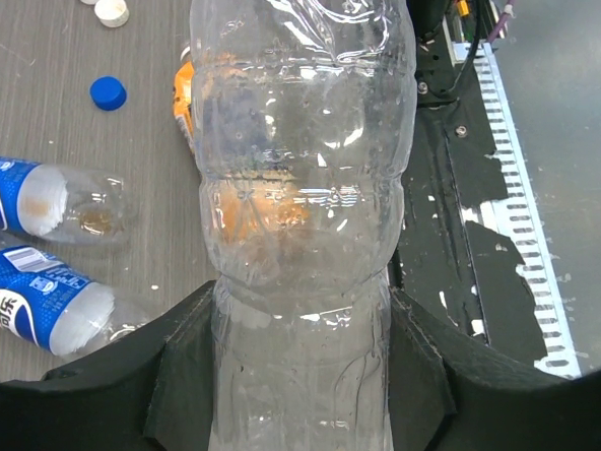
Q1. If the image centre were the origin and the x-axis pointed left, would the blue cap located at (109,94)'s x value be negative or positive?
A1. positive

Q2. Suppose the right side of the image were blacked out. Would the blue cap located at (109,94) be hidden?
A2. no

